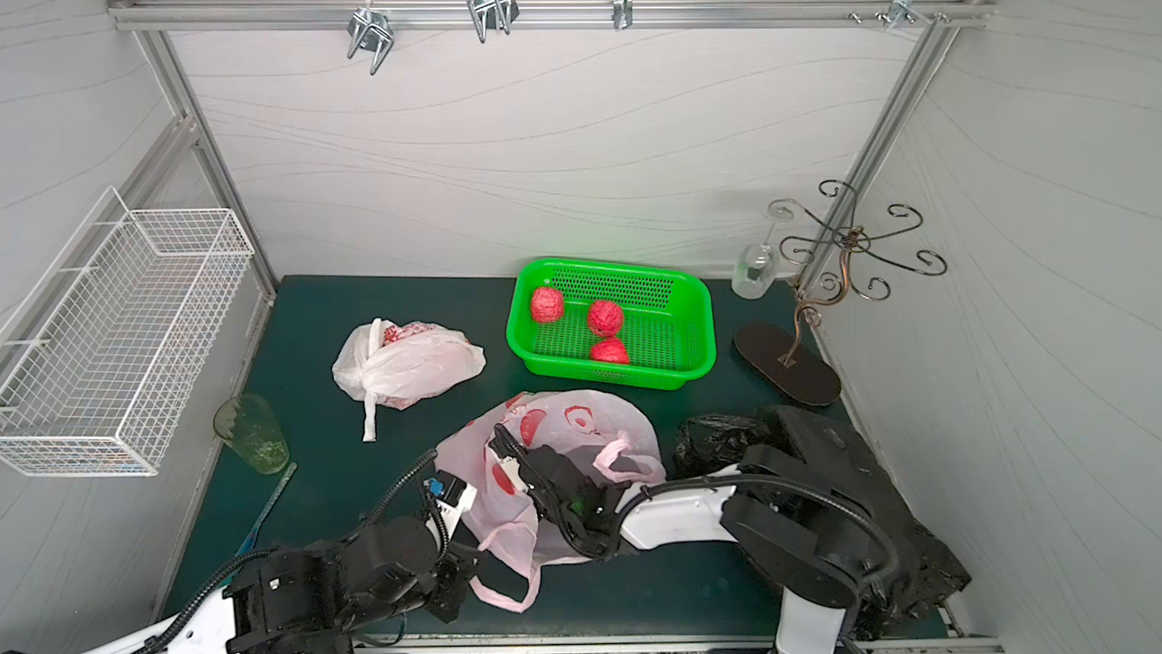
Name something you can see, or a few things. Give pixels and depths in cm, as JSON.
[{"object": "white plastic bag", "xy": [400, 368], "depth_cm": 94.8}, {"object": "white wire basket", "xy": [148, 294], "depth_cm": 77.9}, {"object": "clear glass bottle", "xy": [755, 272], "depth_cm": 97.2}, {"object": "metal hook stand", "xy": [854, 244], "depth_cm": 85.6}]
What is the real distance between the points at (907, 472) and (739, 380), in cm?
30.8
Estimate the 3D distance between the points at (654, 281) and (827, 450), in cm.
44.7
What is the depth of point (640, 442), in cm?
87.2
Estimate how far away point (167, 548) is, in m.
0.91
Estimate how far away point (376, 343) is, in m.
0.98
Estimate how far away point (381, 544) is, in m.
0.50
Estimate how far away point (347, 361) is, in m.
1.00
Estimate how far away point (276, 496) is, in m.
0.92
